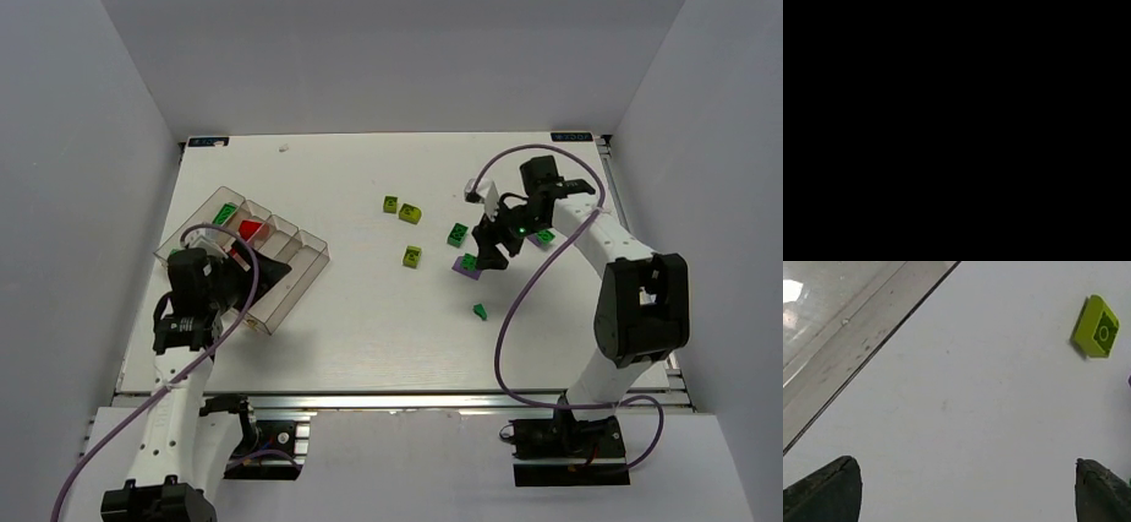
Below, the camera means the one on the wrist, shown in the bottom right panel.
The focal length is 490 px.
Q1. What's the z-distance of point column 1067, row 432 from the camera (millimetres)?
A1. Roughly 438 mm from the viewpoint.

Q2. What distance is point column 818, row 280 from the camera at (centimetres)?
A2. The camera is 28.1 cm from point column 818, row 280.

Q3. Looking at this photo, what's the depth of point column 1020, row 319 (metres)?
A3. That's 0.389 m.

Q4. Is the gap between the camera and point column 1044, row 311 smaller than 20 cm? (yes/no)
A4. no

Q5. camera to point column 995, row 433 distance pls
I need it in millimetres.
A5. Roughly 378 mm.

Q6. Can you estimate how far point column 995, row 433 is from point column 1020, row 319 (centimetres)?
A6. Close to 9.2 cm.

